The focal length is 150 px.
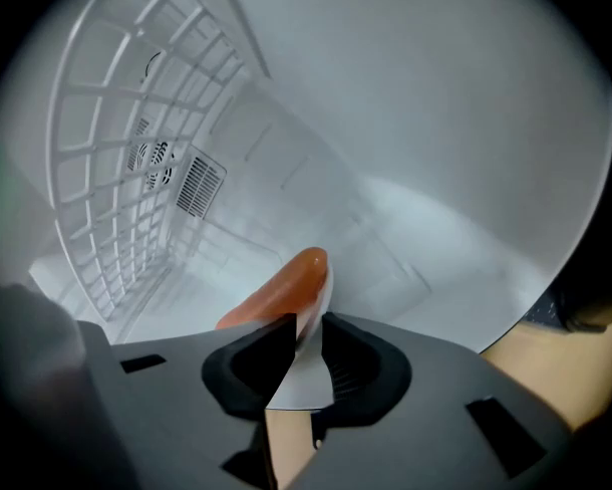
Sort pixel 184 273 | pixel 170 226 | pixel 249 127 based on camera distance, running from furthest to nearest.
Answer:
pixel 184 273 > pixel 170 226 > pixel 249 127

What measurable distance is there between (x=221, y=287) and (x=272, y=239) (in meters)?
0.173

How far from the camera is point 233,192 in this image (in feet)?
0.645

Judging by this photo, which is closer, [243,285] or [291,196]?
[291,196]

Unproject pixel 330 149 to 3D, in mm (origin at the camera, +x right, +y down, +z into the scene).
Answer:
(30, -119, 168)

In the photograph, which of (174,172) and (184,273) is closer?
(174,172)

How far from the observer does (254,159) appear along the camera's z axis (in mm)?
174

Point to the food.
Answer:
[276, 289]

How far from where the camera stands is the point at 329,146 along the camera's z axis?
0.165 metres

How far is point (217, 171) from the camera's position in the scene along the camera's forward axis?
0.585 feet

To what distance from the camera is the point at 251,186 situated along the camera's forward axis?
193mm

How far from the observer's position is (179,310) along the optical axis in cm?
21.5

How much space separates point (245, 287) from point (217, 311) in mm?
76

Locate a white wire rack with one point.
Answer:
(119, 165)

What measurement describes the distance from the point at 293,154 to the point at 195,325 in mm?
322

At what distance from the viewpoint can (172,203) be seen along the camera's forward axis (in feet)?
0.632

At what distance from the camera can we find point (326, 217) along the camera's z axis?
8.43 inches

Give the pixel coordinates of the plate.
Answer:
[300,381]

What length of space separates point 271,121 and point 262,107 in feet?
0.070

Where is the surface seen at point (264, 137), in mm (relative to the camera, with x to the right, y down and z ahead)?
(-52, -133, 160)
